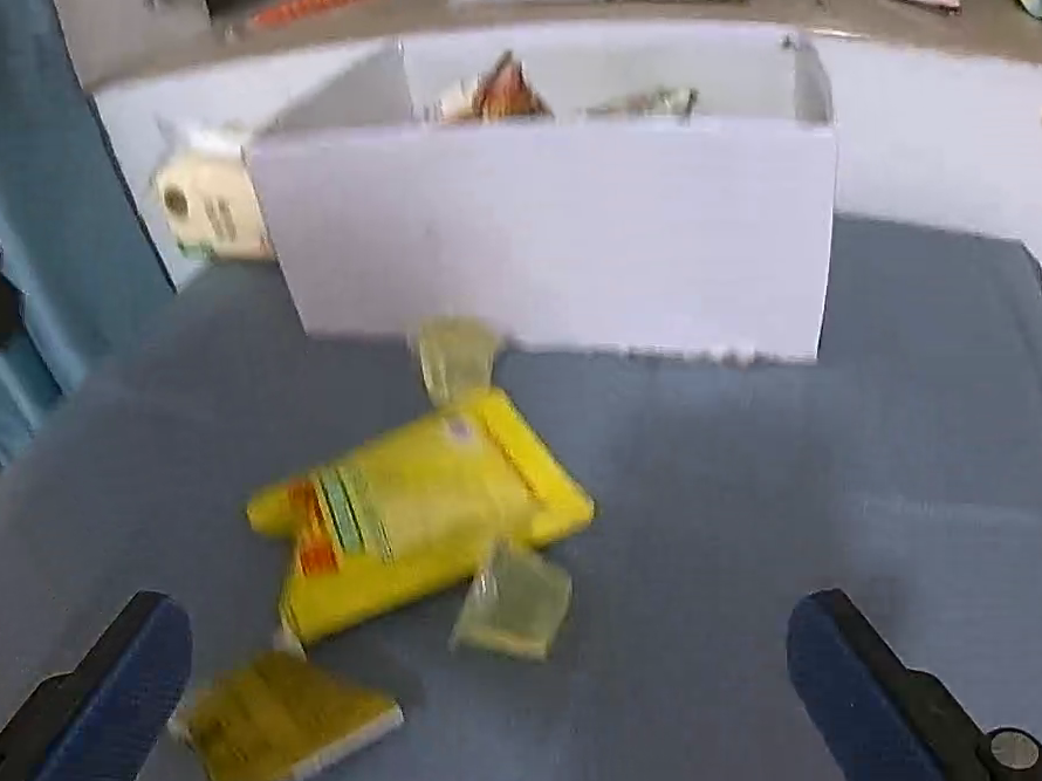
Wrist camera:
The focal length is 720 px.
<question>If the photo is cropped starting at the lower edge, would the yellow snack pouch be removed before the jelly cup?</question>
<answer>Yes.</answer>
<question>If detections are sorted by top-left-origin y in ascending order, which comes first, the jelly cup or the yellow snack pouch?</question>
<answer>The jelly cup.</answer>
